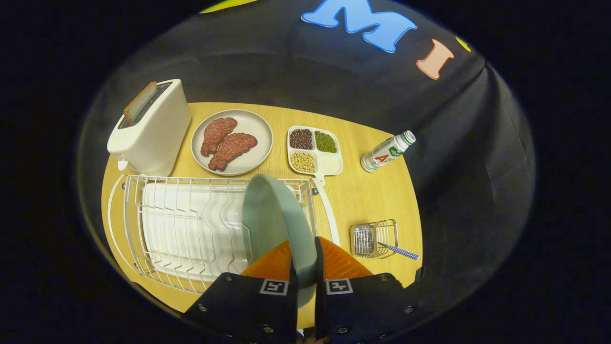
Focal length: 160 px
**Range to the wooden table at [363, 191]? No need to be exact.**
45 cm

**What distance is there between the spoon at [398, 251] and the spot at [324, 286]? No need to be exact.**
30 cm

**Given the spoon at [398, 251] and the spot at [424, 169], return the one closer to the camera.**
the spoon at [398, 251]

